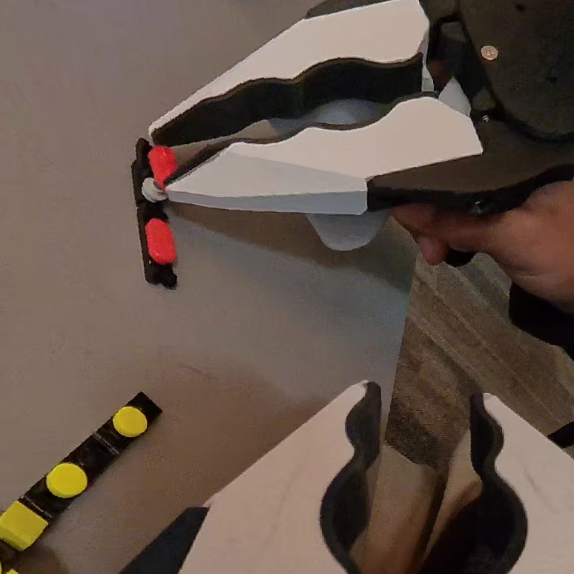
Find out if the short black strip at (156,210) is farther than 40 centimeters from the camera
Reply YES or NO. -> NO.
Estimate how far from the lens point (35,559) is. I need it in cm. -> 14.1
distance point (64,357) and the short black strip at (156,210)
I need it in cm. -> 6.8
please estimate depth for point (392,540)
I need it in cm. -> 21.7
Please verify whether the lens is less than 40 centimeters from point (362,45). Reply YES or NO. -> YES.
